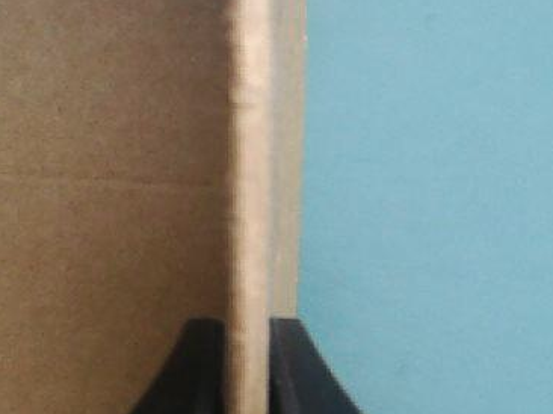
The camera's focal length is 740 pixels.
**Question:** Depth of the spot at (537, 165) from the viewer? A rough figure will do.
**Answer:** 0.32 m

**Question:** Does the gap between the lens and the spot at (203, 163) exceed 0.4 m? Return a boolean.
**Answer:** false

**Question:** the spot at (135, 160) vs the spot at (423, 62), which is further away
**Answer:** the spot at (423, 62)

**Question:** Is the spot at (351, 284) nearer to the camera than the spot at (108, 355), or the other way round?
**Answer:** the spot at (108, 355)

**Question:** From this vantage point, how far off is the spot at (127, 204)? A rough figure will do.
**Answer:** 0.19 m

